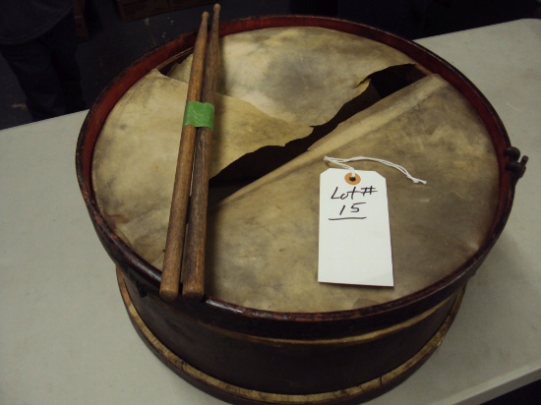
Give me the depth of the drumstick at pixel <200, 178>. Roughly is fine. Say it as you would aloud.

sixty-eight centimetres

Can you tell how far the white string on tag at pixel <374, 159> is from the camera? Roughly is fine. Say it as you would aloud.

seventy-five centimetres

Let me know the depth of the antique drum at pixel <277, 205>. Roughly is fine. Say it as you would aloud.

seventy-one centimetres

